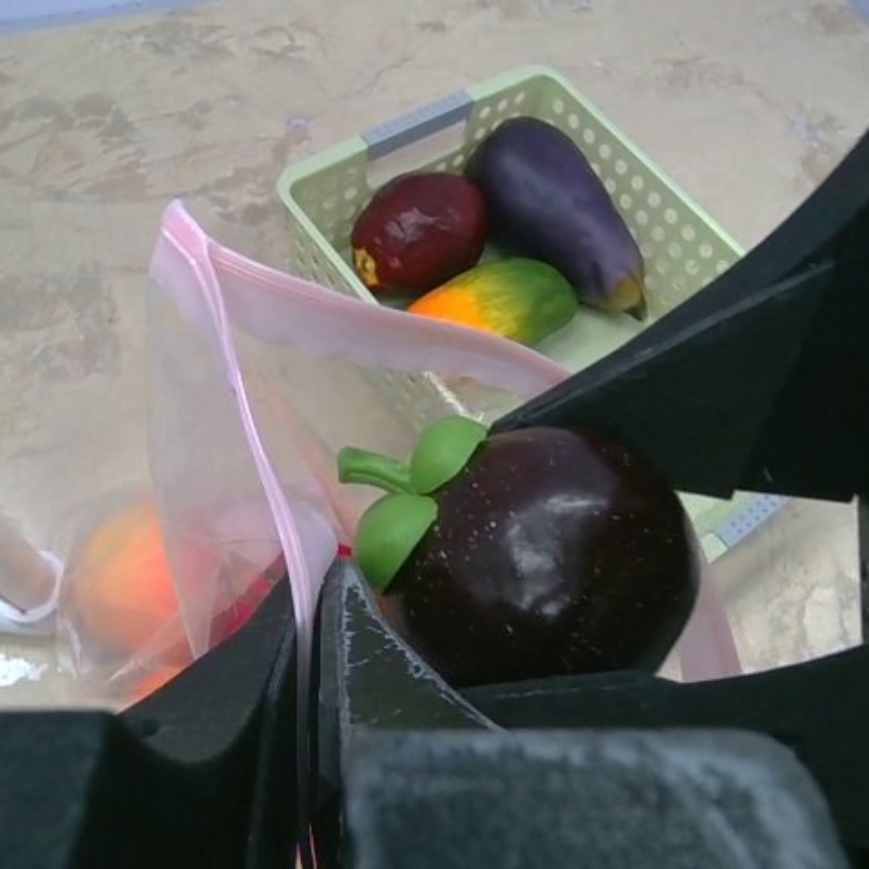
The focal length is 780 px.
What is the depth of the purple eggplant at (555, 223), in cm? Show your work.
True size ≈ 13.5 cm
Edge pixels: (493, 134), (617, 312)
Apparent size = √((617 - 493)² + (312 - 134)²) = 217 px
Distance = focal length × true size / apparent size = 780 × 13.5 / 217 = 48.5 cm
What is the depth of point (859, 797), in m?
0.07
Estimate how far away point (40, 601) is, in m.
0.34
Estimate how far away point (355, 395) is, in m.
0.47
